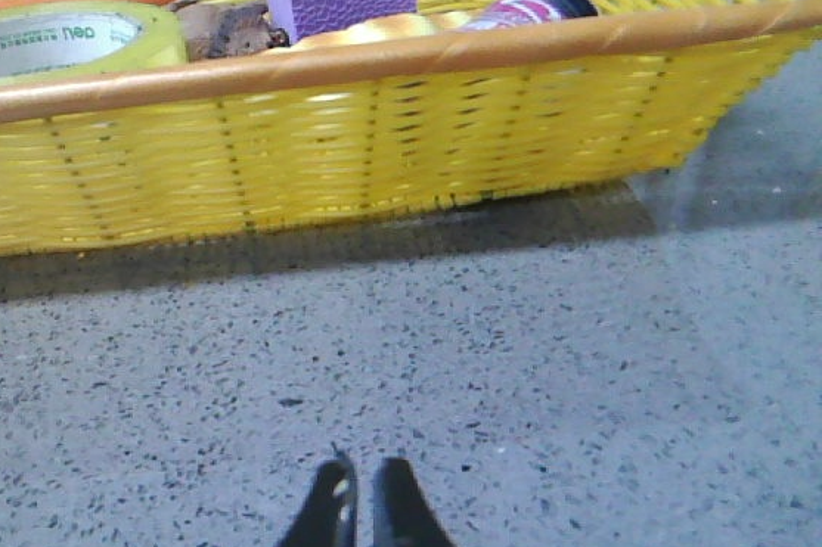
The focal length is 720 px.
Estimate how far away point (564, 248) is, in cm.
23.9
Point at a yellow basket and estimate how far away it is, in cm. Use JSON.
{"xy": [436, 123], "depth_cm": 20.6}
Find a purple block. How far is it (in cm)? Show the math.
Position in the image: (309, 5)
Opposite edges: (270, 9), (415, 9)
Size in the image = 415 - 270 = 145 px
Real size: about 6.9 cm
Depth = focal length * real size / size in the image = 720 * 6.9 / 145 = 34.3 cm
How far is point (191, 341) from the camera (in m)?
0.213
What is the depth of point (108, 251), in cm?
25.3
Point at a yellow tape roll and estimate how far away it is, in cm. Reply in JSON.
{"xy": [43, 42], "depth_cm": 30.5}
